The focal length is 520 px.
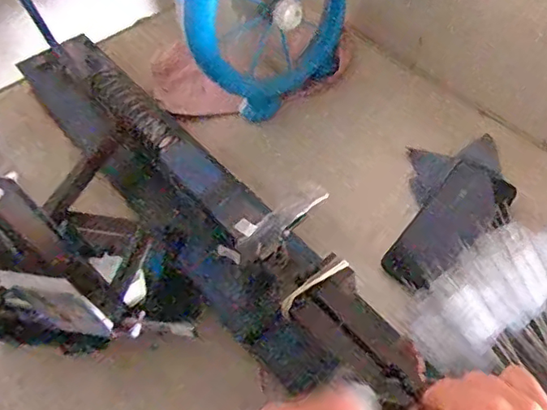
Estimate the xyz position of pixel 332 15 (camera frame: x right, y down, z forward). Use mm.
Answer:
(80, -263, 692)

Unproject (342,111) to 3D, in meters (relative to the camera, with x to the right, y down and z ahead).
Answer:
(0.100, -0.136, 0.738)

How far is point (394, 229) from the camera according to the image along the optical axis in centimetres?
58.0

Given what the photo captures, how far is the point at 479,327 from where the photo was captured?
412 mm

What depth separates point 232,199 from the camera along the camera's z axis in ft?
1.962

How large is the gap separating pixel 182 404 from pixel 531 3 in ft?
1.758

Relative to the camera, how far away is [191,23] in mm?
614

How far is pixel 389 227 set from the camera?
58.7 centimetres

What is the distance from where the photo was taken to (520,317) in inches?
15.69

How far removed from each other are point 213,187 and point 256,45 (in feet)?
0.661

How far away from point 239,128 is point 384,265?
0.979 feet

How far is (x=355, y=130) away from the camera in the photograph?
71.5 cm

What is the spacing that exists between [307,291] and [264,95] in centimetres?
40.1

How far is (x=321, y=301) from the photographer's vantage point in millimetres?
391

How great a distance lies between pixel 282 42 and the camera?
2.222 ft

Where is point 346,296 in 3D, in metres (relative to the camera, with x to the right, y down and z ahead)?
(0.056, 0.067, 0.400)
